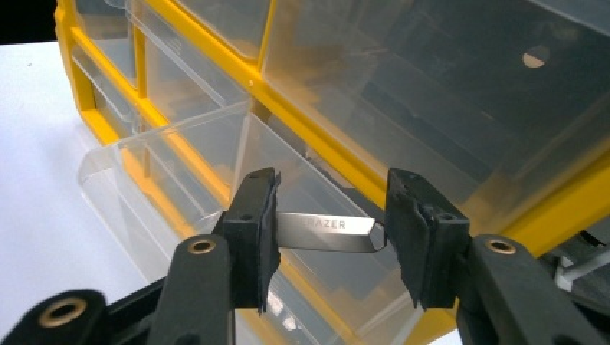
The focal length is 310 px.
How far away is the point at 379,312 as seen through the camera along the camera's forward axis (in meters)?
0.155

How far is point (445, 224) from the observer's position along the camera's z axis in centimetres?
7.1

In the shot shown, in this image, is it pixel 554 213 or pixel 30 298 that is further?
pixel 30 298

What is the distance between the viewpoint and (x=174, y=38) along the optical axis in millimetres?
179

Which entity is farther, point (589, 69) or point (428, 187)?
point (428, 187)

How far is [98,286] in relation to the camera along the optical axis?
258 mm

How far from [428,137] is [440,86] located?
0.017 metres

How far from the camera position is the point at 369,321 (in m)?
0.163

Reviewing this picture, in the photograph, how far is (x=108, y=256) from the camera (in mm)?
276

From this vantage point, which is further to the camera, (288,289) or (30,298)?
(30,298)

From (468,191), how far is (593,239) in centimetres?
187.2

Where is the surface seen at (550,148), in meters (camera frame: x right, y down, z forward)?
(0.065, -0.006, 0.082)

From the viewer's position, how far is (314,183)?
14.5cm

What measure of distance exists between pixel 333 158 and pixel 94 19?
0.851ft

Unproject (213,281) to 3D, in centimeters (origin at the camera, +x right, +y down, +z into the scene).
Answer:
(-1.7, 2.0, 5.8)

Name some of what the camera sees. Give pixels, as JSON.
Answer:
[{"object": "opened clear drawer", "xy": [179, 178]}]

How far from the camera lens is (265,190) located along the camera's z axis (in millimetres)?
89

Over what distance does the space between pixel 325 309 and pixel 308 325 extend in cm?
2.1
